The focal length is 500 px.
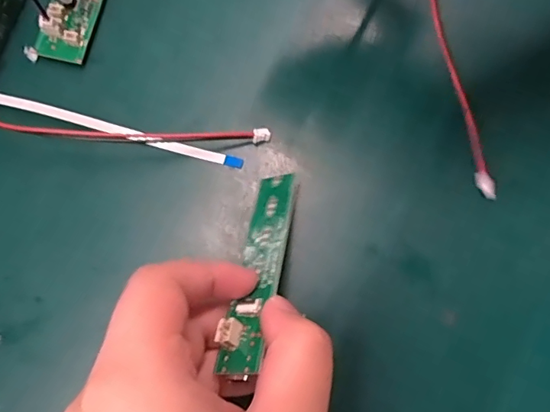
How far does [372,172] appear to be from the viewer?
8.70 inches

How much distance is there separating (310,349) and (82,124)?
14.1 cm

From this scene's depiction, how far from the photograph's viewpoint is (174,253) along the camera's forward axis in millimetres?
210

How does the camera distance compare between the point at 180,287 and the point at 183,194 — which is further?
the point at 183,194

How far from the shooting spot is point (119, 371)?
12.3 cm

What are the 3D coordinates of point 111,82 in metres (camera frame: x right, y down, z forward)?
(-0.074, -0.056, 0.229)

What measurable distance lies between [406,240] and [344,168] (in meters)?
0.04

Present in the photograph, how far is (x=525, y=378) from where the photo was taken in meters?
0.20

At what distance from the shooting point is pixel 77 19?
0.23 m

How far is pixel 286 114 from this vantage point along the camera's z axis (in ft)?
0.73

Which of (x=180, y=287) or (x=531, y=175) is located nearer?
(x=180, y=287)

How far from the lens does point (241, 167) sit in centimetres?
21.9

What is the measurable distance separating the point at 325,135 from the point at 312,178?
0.068ft

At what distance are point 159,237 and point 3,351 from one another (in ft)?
0.24

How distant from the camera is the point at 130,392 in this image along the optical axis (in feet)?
0.39

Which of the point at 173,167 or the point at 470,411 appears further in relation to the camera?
the point at 173,167

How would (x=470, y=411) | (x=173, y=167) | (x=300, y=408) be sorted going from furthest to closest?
(x=173, y=167)
(x=470, y=411)
(x=300, y=408)

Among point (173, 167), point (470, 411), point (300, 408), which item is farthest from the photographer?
point (173, 167)

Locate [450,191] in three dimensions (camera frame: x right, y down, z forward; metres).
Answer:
(0.078, -0.006, 0.221)

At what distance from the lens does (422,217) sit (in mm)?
216

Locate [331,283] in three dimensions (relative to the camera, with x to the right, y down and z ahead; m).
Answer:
(0.023, 0.032, 0.204)

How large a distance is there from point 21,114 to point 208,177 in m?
0.08

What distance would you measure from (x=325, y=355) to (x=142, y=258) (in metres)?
0.10
